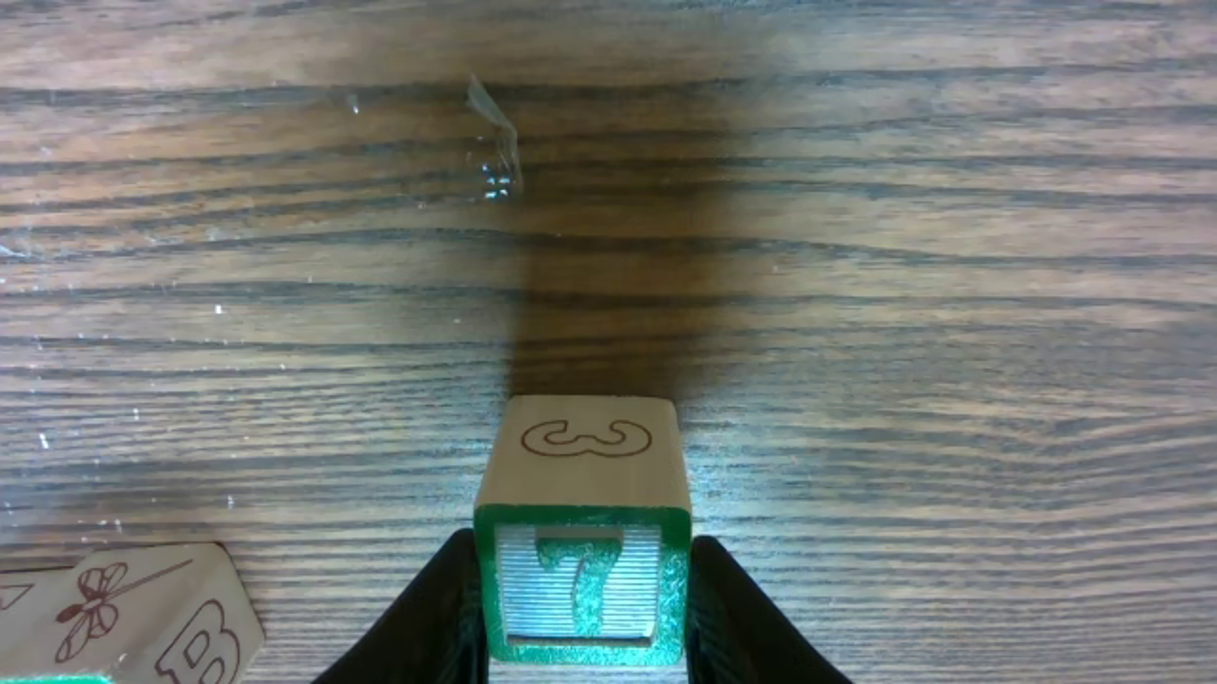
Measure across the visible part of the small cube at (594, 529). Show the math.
Actual size: about 2.9 cm
Endpoints: (476, 526), (689, 533)
Size in pixels = sqrt((689 - 476)^2 + (533 - 526)^2) = 213 px
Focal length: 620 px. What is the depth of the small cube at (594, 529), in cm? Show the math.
Depth = focal length * actual size / size in pixels = 620 * 2.9 / 213 = 8.4 cm
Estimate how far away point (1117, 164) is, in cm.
9.2
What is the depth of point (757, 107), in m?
0.090
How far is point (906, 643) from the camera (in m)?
0.131
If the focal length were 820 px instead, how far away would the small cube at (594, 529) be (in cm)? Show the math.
Depth = focal length * actual size / size in pixels = 820 * 2.9 / 213 = 11.2 cm
